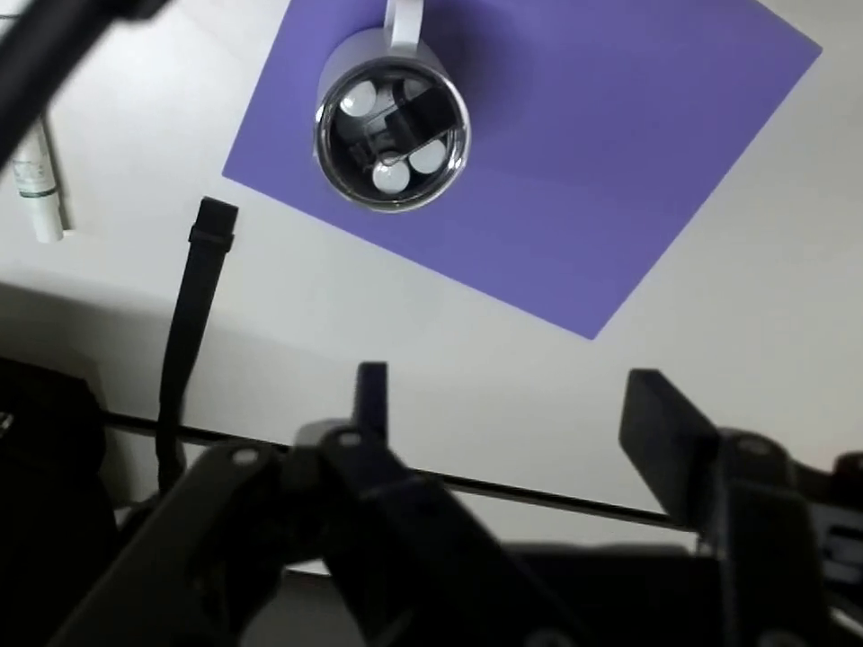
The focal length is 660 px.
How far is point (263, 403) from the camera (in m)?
0.580
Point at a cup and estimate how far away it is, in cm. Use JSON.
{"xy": [392, 118], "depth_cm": 36.0}
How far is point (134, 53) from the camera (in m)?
0.416
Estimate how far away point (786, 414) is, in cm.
62.7
